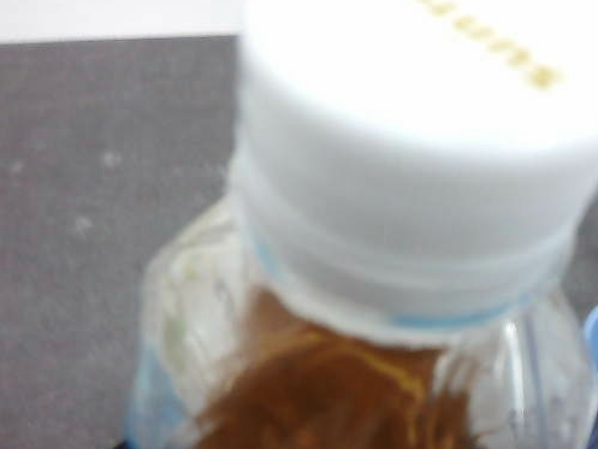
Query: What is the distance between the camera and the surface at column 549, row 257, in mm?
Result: It's 341 mm away.
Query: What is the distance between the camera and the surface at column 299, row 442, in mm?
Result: It's 111 mm away.
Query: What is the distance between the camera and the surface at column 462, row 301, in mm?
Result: It's 284 mm away.
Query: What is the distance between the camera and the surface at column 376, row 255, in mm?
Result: It's 287 mm away.
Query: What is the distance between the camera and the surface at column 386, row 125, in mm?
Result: It's 277 mm away.
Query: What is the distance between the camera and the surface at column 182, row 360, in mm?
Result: It's 253 mm away.
